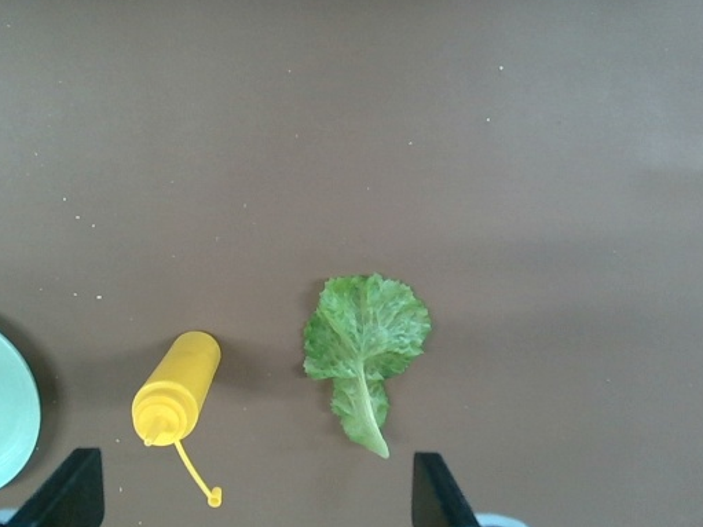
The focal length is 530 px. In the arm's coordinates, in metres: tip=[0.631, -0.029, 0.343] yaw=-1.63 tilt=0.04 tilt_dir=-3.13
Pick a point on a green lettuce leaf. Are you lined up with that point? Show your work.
Green lettuce leaf: pixel (369, 326)
Where the gripper would land: (281, 278)
Offset right in the picture ≈ 0.081 m
Offset up in the picture ≈ -0.044 m
Picture right, in the arm's axes = (cos(yaw), sin(yaw)) = (cos(-1.63), sin(-1.63)) = (-0.059, -0.998)
Picture up, in the arm's axes = (-sin(yaw), cos(yaw)) = (0.998, -0.059)
Move = offset right × picture right + offset up × picture up = 0.081 × (-0.059, -0.998) + (-0.044) × (0.998, -0.059) = (-0.049, -0.078) m
Target = tip + move = (0.631, -0.029) + (-0.049, -0.078) = (0.582, -0.107) m
Length of the move = √((-0.049)² + (-0.078)²) = 0.092 m
Lined up (within 0.02 m)? 0.092 ≥ 0.02, so no
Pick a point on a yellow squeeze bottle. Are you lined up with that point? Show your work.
Yellow squeeze bottle: pixel (167, 405)
Where the gripper would land: (281, 278)
Offset right in the picture ≈ -0.077 m
Offset up in the picture ≈ -0.063 m
Picture right, in the arm's axes = (cos(yaw), sin(yaw)) = (cos(-1.63), sin(-1.63)) = (-0.059, -0.998)
Picture up, in the arm's axes = (-sin(yaw), cos(yaw)) = (0.998, -0.059)
Move = offset right × picture right + offset up × picture up = -0.077 × (-0.059, -0.998) + (-0.063) × (0.998, -0.059) = (-0.058, 0.081) m
Target = tip + move = (0.631, -0.029) + (-0.058, 0.081) = (0.573, 0.052) m
Length of the move = √((-0.058)² + 0.081²) = 0.100 m
Lined up (within 0.02 m)? 0.100 ≥ 0.02, so no
